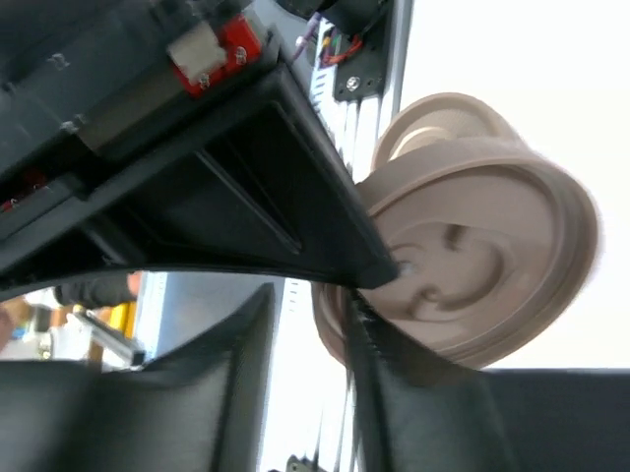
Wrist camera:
[INFO] the round tan lunch box lid seen at (488, 228) lateral displacement from the gripper axis: right: 7.0 cm
[INFO] the round tan lunch box lid seen at (488, 228) forward distance from tips along the gripper's pointing direction: 1.6 cm
